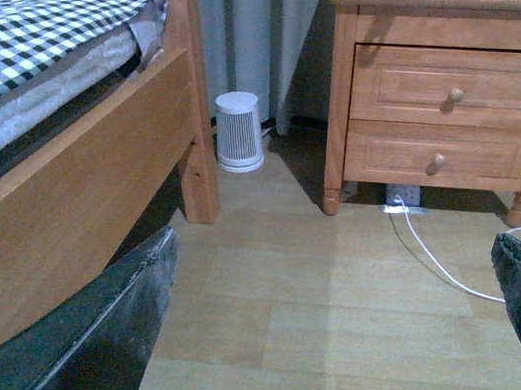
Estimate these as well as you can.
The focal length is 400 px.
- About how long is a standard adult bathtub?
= A standard bathtub is about 1.5 metres, or 5 feet, long.
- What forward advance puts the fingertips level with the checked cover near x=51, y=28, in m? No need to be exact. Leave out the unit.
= 0.35
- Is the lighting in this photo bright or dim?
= Fairly dim
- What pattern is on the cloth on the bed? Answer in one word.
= Checked
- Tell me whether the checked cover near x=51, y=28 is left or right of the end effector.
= left
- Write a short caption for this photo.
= Bedroom floor with wooden furniture
